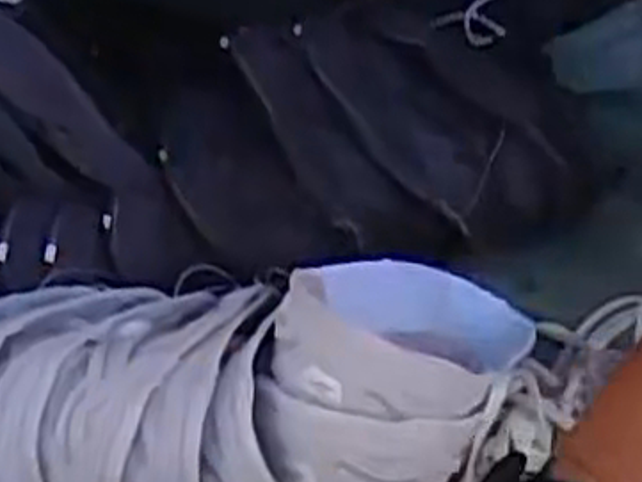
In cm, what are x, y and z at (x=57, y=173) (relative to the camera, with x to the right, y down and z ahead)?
(-15.9, -4.1, 78.3)

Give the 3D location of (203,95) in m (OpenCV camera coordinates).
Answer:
(-0.077, -0.096, 0.839)

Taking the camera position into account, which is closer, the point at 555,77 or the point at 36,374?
the point at 36,374

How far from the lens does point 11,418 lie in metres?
0.694

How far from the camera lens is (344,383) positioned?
68.9 centimetres

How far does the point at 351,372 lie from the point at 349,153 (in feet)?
0.638

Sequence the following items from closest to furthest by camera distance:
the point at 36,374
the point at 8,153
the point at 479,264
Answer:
the point at 36,374, the point at 8,153, the point at 479,264

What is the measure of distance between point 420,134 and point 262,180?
108 mm

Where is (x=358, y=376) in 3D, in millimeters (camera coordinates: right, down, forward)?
(21, 73, 687)

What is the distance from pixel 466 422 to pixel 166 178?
24.1 cm

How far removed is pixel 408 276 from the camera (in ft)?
2.663

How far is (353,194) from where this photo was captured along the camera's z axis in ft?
2.747

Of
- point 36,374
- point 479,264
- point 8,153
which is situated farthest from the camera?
point 479,264

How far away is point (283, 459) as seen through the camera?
694mm

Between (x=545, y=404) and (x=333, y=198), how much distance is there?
0.644ft

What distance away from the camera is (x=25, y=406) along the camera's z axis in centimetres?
69.0

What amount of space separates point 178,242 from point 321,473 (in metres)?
0.203

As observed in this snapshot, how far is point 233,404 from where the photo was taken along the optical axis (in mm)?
713

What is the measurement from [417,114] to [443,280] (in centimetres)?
11.1

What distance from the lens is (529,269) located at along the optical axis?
88.2 cm

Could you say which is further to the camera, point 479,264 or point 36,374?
point 479,264

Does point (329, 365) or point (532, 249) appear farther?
point (532, 249)

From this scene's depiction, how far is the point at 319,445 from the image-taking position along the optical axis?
0.687m
